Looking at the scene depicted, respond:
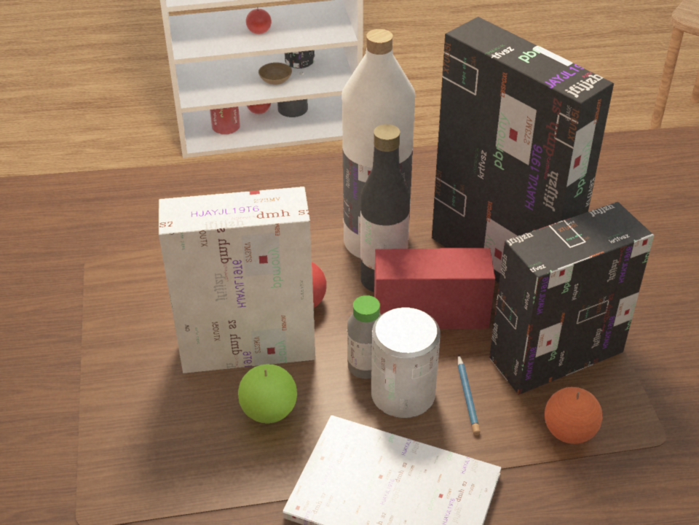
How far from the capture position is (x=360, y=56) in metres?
2.75

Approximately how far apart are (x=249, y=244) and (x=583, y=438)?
0.42 metres

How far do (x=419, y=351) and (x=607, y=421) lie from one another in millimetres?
243

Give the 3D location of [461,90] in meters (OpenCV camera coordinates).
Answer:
(0.131, -0.201, 1.191)

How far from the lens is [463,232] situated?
132.0 cm

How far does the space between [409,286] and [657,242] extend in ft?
1.27

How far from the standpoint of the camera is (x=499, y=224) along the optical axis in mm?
1258

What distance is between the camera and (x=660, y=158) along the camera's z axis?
4.956 feet

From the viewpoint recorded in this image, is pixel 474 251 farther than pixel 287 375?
Yes

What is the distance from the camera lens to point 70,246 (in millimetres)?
1374

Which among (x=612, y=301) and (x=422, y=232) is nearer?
(x=612, y=301)

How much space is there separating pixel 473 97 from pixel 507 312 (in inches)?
9.96

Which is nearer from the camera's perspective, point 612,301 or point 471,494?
point 471,494

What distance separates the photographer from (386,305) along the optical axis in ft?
4.03

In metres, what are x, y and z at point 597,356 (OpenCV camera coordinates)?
(0.293, 0.112, 1.206)

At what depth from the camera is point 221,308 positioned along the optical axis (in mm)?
1142

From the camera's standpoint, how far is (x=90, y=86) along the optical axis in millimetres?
3140
